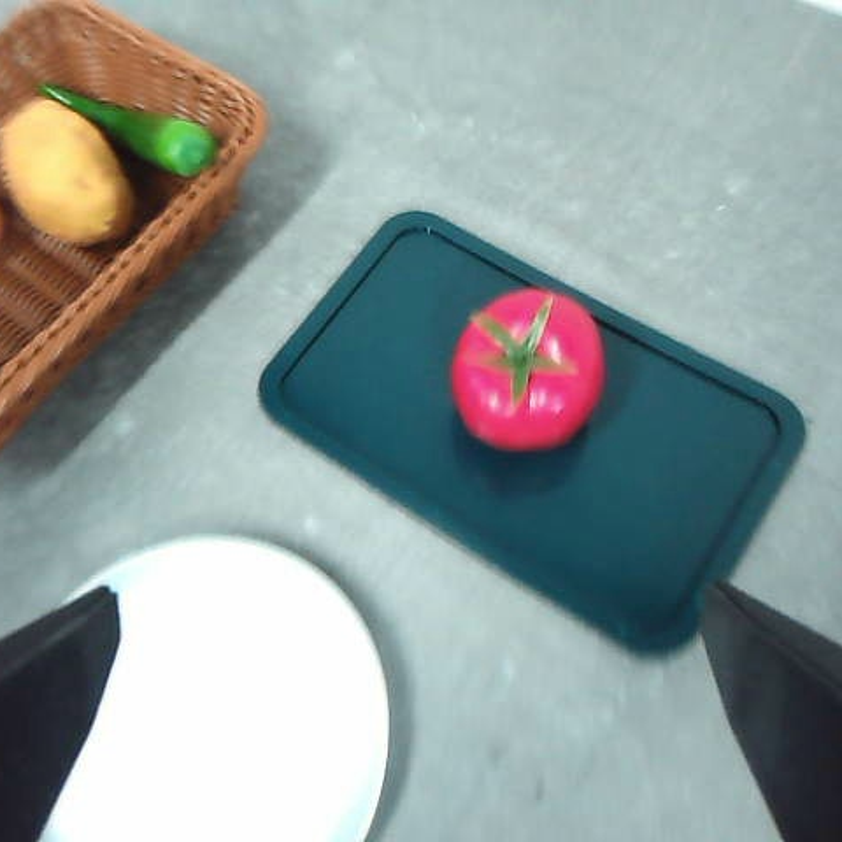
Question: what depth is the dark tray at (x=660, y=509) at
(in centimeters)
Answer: 40.5 centimeters

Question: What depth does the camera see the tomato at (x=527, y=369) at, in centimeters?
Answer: 37.1 centimeters

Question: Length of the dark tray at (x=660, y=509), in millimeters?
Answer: 265 millimeters

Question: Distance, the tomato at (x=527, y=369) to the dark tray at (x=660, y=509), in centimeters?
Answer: 10.7 centimeters

